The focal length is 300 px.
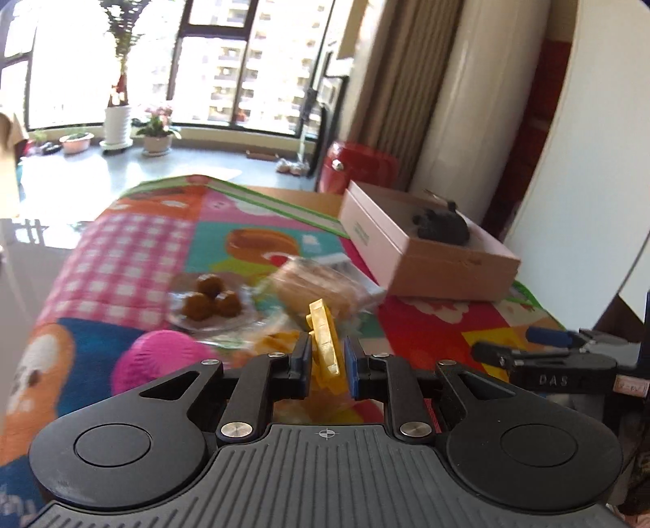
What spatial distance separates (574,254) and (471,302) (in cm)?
58.6

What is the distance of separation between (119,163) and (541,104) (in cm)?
275.3

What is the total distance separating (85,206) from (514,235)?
2.095 metres

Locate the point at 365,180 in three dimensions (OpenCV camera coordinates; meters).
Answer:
(0.121, -0.282, 0.965)

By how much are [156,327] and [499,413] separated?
23.5cm

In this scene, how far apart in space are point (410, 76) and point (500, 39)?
411mm

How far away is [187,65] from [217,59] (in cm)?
29.5

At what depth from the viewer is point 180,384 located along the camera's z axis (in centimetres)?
7.8

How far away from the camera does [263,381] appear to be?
81 millimetres

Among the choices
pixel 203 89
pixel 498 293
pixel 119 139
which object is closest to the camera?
pixel 498 293

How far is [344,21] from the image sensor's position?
1.662 meters

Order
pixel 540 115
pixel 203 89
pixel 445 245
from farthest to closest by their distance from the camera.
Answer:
pixel 203 89
pixel 540 115
pixel 445 245

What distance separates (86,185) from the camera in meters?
1.525

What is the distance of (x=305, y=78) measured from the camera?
2544 millimetres

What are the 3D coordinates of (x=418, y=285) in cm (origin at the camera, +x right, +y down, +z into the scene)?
(9.7, 2.0, 31.9)

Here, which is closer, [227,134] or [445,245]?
[445,245]

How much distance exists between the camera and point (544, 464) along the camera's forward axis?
0.040 meters

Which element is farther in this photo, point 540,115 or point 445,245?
point 540,115

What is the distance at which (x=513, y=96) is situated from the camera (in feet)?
2.725

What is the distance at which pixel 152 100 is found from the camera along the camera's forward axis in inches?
88.72

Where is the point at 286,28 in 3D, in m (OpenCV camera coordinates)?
(-0.391, -2.233, 2.195)

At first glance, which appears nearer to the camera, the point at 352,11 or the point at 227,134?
the point at 352,11

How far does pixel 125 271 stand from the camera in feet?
0.819
